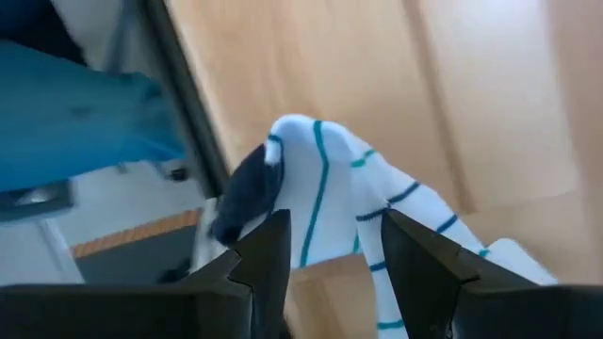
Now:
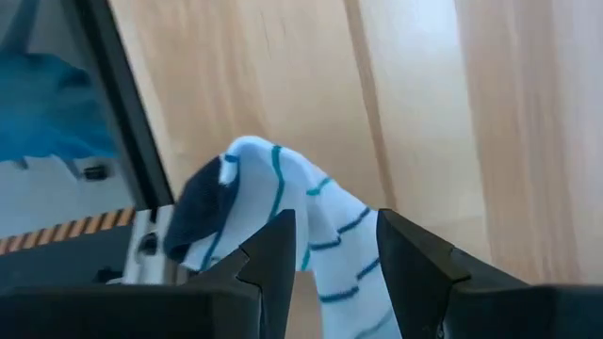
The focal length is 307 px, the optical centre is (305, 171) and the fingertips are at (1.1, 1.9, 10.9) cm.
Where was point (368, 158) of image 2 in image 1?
[430, 138]
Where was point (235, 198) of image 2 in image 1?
[283, 176]
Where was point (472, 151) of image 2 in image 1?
[562, 130]
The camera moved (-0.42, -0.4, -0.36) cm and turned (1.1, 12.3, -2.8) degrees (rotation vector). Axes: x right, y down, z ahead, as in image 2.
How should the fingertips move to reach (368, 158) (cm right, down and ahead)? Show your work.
In image 1: (430, 138)
Lens distortion: small
Corrected for the turn = (430, 138) rotated by (-1.1, -12.3, 2.8) degrees = (359, 150)
Shift in x = 359 - 368 = -9 px, too small to triangulate
Depth ~ 13.6 cm
Right of the camera = (x - centre x) * depth / focal length = (368 - 305) * 13.6 / 307 = 2.8 cm
Down from the camera = (y - centre y) * depth / focal length = (158 - 171) * 13.6 / 307 = -0.6 cm
From the fingertips = (right, down, depth) - fingertips = (2.8, -0.6, 13.6) - (1.1, 1.9, 10.9) = (1.7, -2.5, 2.7) cm
If I closed now, would that point be between the fingertips? no
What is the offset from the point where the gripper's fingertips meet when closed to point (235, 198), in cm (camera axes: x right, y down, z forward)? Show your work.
In image 1: (283, 176)
Lens distortion: small, but the parallax is too slight for a reliable depth
Depth ~ 12.5 cm
Right of the camera = (x - centre x) * depth / focal length = (235 - 305) * 12.5 / 307 = -2.9 cm
Down from the camera = (y - centre y) * depth / focal length = (198 - 171) * 12.5 / 307 = 1.1 cm
From the fingertips = (right, down, depth) - fingertips = (-2.9, 1.1, 12.5) - (1.1, 1.9, 10.9) = (-4.0, -0.8, 1.6) cm
If I closed now, would that point be between the fingertips? no
